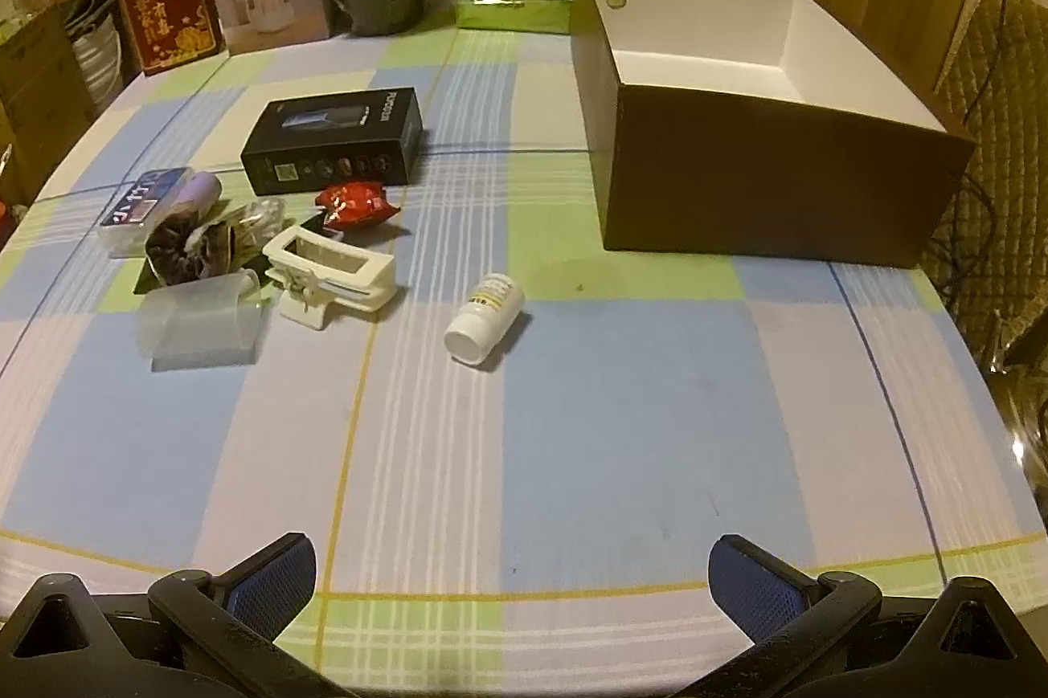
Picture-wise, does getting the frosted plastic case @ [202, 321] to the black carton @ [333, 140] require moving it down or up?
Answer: up
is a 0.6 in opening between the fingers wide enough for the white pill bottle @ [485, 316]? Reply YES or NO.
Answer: NO
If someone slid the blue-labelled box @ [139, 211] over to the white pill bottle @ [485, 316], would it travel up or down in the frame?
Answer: down
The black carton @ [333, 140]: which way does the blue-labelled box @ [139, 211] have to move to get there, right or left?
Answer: right
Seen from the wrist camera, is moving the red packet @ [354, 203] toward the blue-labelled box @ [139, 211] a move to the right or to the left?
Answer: left
